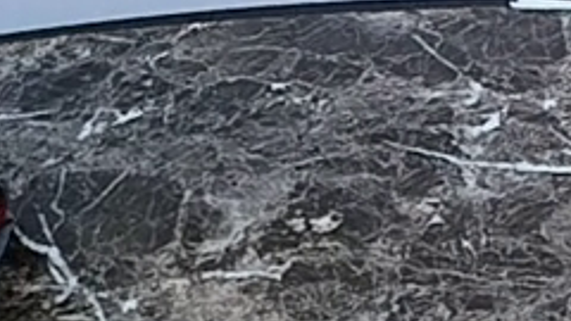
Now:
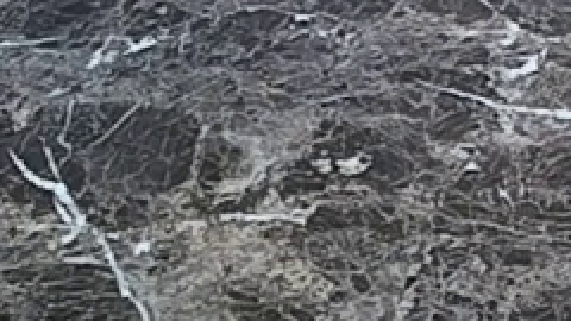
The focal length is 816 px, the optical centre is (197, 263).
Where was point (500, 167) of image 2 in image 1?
[464, 219]
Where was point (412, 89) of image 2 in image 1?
[381, 149]
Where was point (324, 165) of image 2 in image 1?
[298, 224]
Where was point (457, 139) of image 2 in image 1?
[423, 194]
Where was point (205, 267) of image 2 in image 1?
out of view
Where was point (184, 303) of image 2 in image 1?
out of view
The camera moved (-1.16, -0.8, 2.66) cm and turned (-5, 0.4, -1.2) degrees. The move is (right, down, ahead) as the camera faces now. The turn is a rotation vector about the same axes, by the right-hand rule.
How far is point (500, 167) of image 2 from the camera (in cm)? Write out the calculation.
Match in image 1: (464, 219)
Lens distortion: too large to triangulate
Estimated depth ~ 36.3 cm
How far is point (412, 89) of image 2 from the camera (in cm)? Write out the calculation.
Match in image 1: (381, 149)
Lens distortion: too large to triangulate
Estimated depth ~ 39.9 cm
